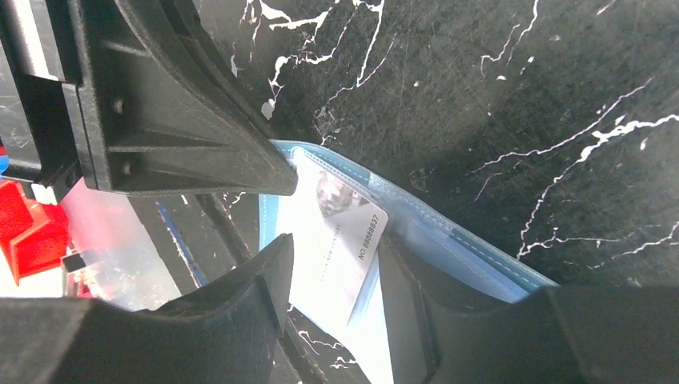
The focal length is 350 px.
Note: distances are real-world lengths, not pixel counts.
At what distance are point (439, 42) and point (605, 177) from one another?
0.066 m

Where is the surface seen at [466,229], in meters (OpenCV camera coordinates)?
(0.047, 0.013, 0.130)

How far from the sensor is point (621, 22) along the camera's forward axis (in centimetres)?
8.6

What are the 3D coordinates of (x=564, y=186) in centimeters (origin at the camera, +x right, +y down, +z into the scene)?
(6.8, -0.3, 10.5)

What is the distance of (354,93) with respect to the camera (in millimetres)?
145

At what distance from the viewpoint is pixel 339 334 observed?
0.618ft

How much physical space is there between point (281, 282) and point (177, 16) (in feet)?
0.349

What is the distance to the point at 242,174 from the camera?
16.3 centimetres

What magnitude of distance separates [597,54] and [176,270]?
1.145 feet

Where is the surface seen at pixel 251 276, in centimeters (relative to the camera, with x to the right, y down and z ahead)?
(-2.4, 2.2, 9.5)

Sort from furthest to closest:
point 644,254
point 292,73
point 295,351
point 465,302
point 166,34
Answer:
point 295,351 → point 292,73 → point 166,34 → point 644,254 → point 465,302

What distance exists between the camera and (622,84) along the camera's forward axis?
90 millimetres

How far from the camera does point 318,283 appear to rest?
0.185 metres

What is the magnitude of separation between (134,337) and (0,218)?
779mm

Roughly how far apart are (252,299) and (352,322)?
0.098 meters

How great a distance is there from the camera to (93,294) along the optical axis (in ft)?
2.200

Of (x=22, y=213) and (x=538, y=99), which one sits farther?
(x=22, y=213)

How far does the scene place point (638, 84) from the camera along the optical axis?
88mm

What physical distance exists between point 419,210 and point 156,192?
11.4 centimetres

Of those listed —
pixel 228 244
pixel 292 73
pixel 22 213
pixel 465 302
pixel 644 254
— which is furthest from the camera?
pixel 22 213

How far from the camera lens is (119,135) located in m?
0.136

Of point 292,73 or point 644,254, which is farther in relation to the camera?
point 292,73
